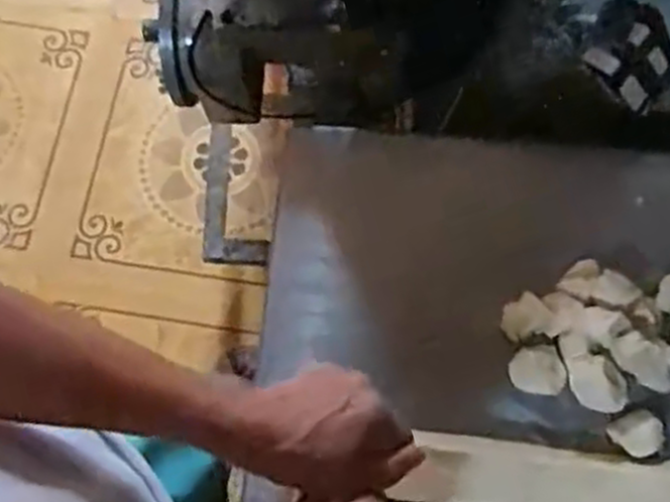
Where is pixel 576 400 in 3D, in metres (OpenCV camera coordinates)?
(0.199, 0.123, 0.645)

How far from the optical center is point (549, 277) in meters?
0.669

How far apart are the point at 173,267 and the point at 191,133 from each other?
286mm

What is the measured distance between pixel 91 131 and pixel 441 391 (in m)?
1.189

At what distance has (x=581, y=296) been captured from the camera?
64.7 cm

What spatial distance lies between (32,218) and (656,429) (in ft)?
4.243

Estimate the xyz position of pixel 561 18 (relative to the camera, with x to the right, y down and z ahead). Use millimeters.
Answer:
(217, -223, 752)

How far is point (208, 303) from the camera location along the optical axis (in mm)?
1510

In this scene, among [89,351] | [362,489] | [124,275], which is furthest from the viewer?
[124,275]

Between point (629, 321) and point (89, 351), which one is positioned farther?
point (629, 321)

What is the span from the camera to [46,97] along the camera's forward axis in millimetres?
1645

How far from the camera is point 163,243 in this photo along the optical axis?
1.531 meters

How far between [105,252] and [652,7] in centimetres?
112.0

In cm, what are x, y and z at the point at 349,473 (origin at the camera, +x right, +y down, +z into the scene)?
(1.0, 14.7, 52.0)

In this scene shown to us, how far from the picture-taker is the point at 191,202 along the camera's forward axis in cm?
155.7

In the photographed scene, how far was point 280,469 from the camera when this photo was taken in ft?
1.673

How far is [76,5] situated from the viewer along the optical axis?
5.561ft

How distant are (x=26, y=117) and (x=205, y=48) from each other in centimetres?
87.7

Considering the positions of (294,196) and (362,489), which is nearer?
(362,489)

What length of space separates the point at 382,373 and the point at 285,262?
0.132 m

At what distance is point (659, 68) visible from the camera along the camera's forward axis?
0.717 meters

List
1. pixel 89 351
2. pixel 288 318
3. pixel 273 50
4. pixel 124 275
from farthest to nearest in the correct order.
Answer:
pixel 124 275 > pixel 273 50 > pixel 288 318 > pixel 89 351

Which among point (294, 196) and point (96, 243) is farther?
point (96, 243)
